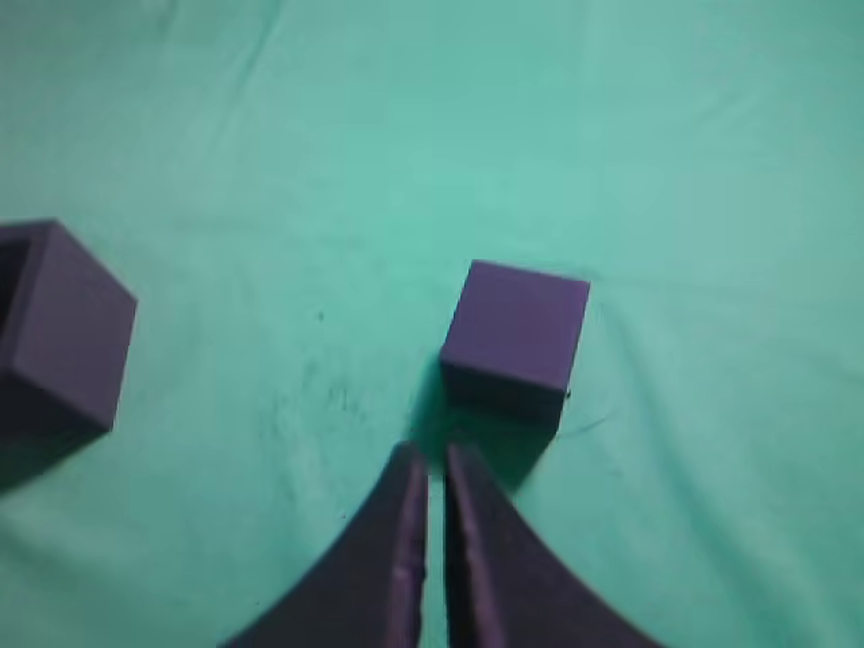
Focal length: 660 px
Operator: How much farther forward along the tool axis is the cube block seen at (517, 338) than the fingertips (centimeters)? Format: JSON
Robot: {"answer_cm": 14.9}
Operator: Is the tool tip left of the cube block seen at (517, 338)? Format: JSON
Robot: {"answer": true}
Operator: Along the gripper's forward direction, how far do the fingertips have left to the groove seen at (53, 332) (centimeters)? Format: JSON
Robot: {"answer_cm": 16.1}
